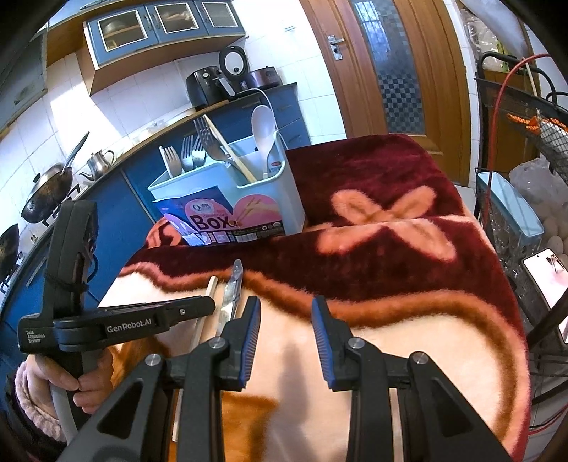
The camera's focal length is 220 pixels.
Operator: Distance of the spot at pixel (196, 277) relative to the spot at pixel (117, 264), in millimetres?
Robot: 629
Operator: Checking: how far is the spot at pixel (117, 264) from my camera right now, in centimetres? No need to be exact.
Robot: 62
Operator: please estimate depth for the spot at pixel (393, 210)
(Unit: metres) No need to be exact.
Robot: 0.24
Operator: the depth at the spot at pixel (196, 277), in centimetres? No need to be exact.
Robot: 25
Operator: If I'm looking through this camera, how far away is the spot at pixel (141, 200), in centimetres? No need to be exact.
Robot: 67
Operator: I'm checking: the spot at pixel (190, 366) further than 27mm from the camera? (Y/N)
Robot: Y.
